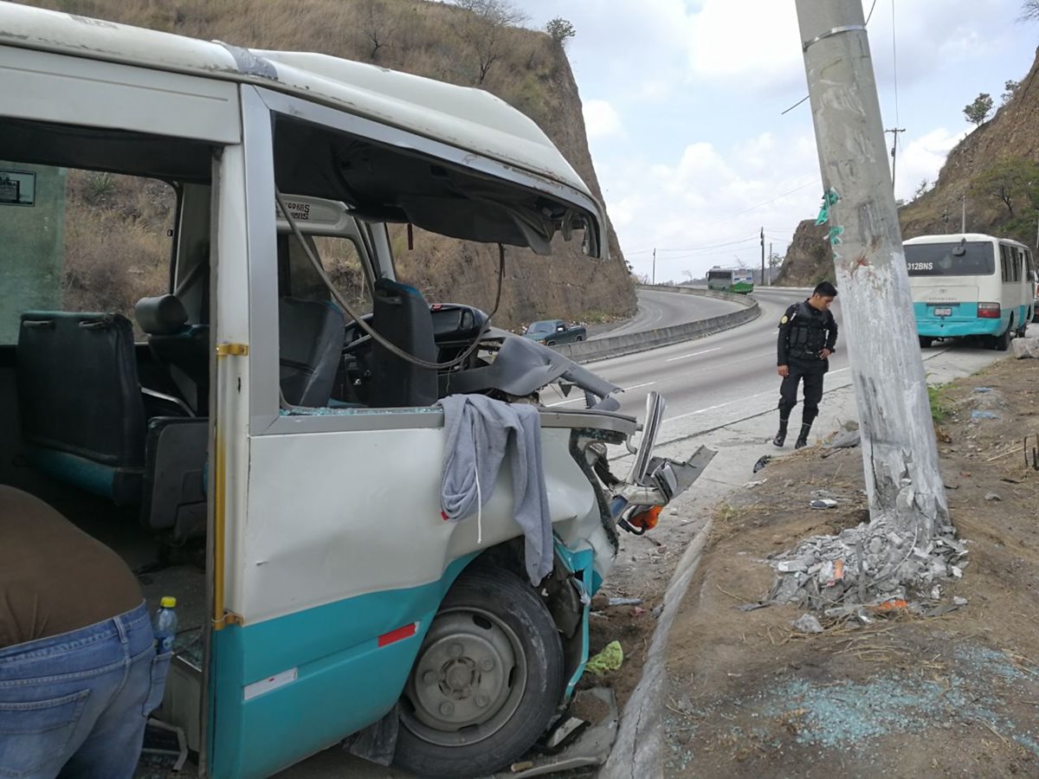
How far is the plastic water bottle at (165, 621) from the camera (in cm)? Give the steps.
Opposite edges: (165, 596), (165, 653)
Real size ≈ 14.7 cm
Size in pixels = 653 − 596 = 57 px
Focal length ≈ 810 px
Depth = focal length × real size ÷ size in pixels = 810 × 14.7 ÷ 57 = 208.9 cm
